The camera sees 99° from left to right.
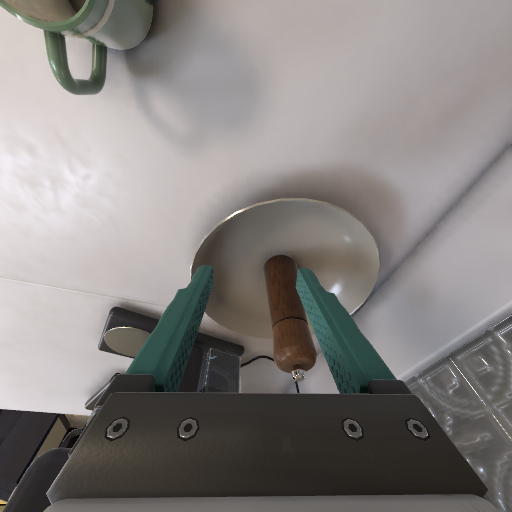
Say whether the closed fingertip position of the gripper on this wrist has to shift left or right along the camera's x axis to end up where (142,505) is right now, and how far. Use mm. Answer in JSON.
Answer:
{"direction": "left", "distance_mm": 19}

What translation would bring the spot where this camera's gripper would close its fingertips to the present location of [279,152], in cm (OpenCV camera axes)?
(2.9, -14.2, 9.7)

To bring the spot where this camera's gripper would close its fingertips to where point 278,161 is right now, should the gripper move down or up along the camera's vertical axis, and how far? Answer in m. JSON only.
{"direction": "up", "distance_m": 0.134}

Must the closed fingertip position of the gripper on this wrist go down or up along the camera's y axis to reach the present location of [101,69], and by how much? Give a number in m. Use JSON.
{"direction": "up", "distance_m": 0.183}

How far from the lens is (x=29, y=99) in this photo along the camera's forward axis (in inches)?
8.98

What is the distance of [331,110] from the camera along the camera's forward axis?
24.0 centimetres

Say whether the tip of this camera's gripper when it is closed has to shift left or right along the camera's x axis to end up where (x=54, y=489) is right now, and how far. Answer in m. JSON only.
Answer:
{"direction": "left", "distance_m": 0.035}

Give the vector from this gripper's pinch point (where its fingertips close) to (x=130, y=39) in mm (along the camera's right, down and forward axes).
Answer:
(-106, -201, 18)

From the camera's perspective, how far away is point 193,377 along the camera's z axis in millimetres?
397

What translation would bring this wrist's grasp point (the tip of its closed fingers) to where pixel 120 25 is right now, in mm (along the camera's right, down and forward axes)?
(-100, -186, -7)

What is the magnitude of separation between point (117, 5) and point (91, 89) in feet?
0.222

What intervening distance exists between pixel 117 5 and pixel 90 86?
0.066 m

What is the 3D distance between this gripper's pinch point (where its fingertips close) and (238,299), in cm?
23.3

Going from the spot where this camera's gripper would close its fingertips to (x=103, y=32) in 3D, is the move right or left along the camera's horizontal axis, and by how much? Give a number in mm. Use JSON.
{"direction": "left", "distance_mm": 108}

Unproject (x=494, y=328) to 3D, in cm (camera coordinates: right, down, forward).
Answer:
(27.4, 8.3, 24.9)

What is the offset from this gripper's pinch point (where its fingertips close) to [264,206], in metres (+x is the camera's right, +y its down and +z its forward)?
(0.011, -0.079, 0.110)

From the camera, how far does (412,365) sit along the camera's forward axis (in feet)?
1.030

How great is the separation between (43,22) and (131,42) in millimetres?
77

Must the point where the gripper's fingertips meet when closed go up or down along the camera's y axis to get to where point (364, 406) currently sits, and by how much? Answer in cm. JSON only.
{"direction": "down", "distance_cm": 2.2}

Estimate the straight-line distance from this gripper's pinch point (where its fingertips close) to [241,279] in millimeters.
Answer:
213
